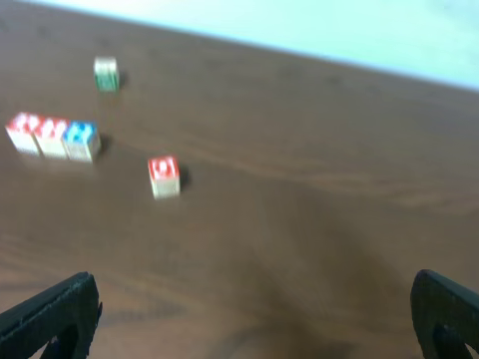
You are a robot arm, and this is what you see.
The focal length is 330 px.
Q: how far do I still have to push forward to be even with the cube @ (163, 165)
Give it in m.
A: 0.26
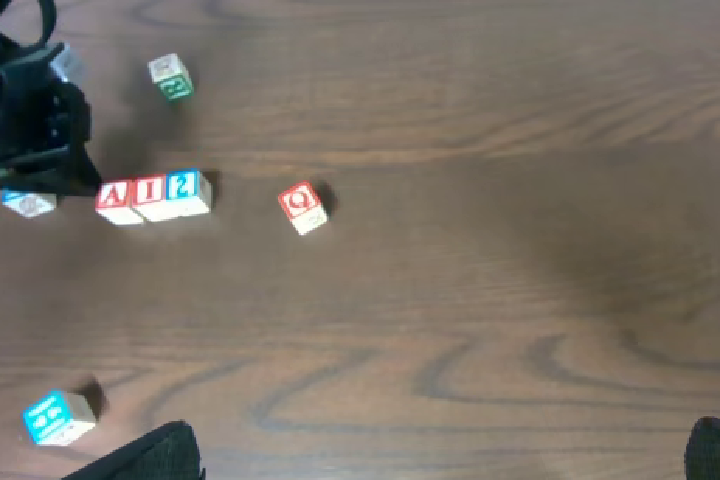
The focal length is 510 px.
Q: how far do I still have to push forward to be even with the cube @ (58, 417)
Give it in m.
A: 0.23
